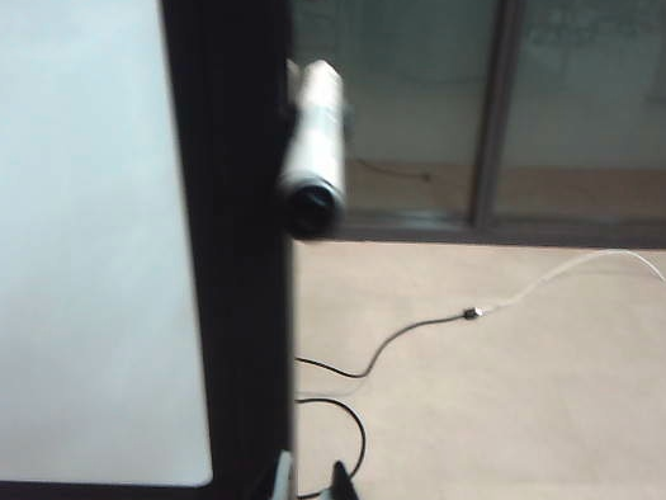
How far is point 320,168 from me, looking through this camera?

15.0 centimeters.

What's the depth to point 278,263?

20.0 centimeters.

Work out how far point 220,267 is from the camera's viewpoint.

20.5 centimeters.

